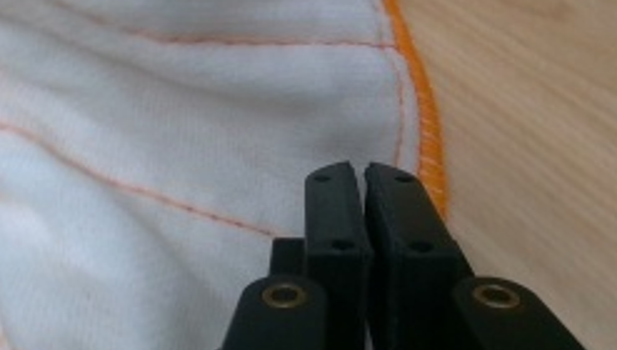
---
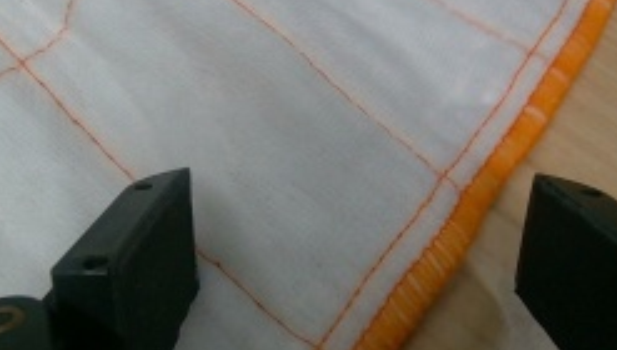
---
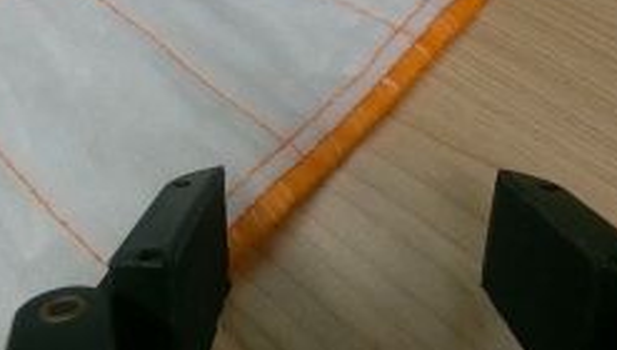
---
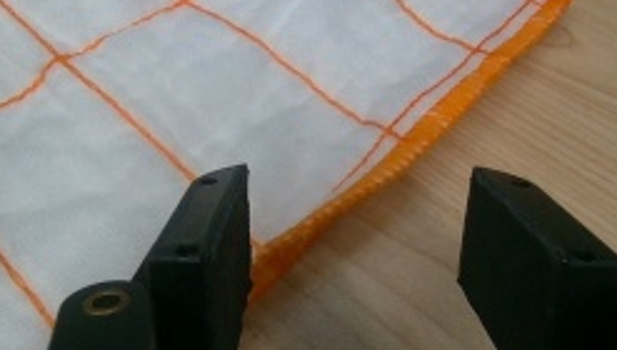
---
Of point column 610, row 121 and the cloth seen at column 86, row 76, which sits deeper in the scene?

Point column 610, row 121.

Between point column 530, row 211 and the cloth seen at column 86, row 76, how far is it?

115 millimetres.

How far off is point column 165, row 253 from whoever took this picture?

68 millimetres.

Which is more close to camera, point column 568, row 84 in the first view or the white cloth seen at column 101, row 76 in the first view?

The white cloth seen at column 101, row 76 in the first view.

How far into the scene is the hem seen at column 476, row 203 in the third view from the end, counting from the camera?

121 millimetres.

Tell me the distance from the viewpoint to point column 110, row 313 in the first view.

86 millimetres.

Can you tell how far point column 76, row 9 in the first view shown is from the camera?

121 millimetres.

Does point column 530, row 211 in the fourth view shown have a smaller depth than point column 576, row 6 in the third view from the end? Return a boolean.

True

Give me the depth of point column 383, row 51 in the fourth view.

158 millimetres.

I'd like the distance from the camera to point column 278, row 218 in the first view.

99 millimetres.

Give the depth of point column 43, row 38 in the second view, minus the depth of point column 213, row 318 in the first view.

39 millimetres.

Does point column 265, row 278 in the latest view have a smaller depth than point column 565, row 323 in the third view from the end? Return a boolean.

False

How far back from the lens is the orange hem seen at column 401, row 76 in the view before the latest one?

140 millimetres.

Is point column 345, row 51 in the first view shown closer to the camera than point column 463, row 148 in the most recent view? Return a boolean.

True

